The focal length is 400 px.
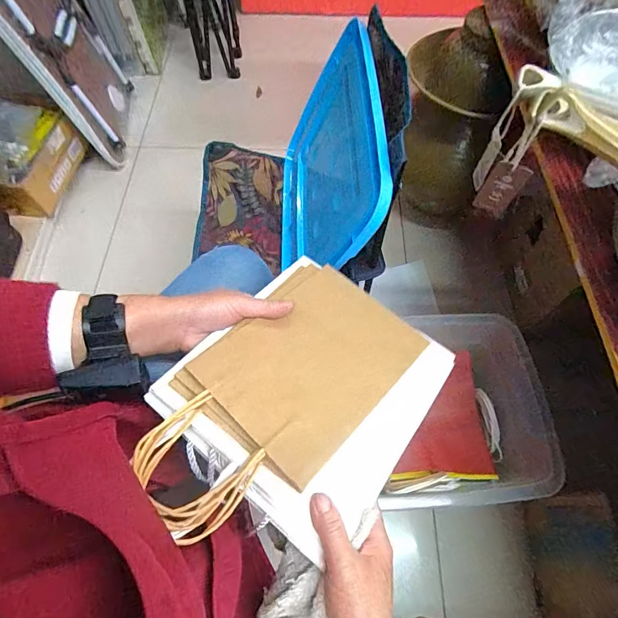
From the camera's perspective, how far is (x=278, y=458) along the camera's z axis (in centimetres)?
32.5

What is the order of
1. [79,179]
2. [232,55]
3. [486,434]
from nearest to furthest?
[486,434]
[79,179]
[232,55]

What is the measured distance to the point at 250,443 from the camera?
1.091ft

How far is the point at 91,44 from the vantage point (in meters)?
1.25

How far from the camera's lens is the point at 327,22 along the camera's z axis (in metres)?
1.62

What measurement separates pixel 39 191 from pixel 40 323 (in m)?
0.86

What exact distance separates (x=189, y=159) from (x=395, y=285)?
2.558 ft

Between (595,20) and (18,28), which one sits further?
(18,28)

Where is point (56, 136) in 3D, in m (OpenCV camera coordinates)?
(-0.644, -0.440, 1.012)

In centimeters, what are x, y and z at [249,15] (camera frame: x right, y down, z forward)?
(-25.0, -123.2, 166.7)

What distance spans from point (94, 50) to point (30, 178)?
0.59 meters

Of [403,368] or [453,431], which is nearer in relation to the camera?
[403,368]

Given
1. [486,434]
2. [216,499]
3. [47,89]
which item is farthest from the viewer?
[47,89]

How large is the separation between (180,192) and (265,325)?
0.99 m

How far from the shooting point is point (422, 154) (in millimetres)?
983

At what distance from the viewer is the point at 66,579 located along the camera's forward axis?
17.0 cm

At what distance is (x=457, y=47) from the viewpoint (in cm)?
78.6

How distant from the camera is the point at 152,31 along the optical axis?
153.6cm

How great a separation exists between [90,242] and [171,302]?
944mm

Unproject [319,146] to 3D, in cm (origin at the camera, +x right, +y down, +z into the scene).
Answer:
(1.9, -29.9, 72.7)

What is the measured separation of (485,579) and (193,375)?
28.09 inches

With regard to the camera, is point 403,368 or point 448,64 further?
point 448,64

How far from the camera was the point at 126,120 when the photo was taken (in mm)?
1349
